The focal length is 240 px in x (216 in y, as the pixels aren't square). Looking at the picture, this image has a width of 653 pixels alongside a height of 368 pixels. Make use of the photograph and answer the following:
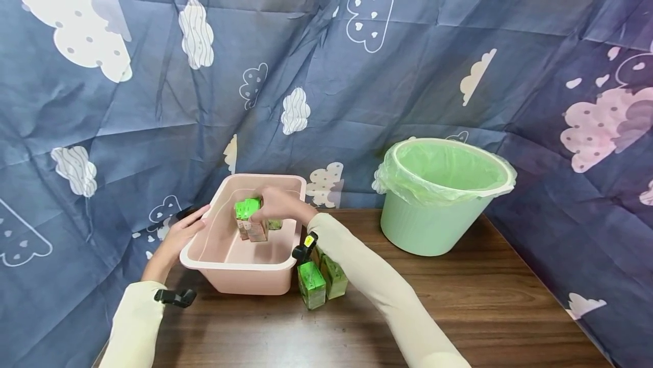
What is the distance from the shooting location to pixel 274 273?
544mm

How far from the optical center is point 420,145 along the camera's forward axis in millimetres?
686

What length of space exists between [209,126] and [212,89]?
93mm

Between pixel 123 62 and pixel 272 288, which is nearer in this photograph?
pixel 123 62

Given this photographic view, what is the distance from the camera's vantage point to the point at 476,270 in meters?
0.648

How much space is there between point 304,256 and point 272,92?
436 mm

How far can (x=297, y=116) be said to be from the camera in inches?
23.91

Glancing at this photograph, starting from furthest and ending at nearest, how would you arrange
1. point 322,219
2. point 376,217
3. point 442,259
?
1. point 376,217
2. point 442,259
3. point 322,219

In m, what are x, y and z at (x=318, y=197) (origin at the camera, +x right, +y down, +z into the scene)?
(0.006, 0.050, 0.803)

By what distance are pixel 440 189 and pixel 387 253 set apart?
0.288 meters

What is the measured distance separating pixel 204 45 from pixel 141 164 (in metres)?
0.316

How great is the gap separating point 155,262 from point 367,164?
573 millimetres

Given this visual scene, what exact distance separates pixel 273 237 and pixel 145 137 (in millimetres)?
421

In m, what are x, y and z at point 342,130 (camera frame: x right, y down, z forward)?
(0.068, -0.156, 0.639)

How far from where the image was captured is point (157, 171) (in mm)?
592

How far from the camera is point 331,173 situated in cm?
73.7

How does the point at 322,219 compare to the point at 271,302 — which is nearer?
the point at 322,219

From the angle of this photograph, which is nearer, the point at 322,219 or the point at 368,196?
the point at 322,219

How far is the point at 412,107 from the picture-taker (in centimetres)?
61.2

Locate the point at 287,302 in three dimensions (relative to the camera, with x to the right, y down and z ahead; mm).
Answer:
(-69, 303, 561)

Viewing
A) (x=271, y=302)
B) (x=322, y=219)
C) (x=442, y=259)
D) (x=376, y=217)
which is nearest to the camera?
(x=322, y=219)

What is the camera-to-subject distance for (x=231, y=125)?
571 millimetres

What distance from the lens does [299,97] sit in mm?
578
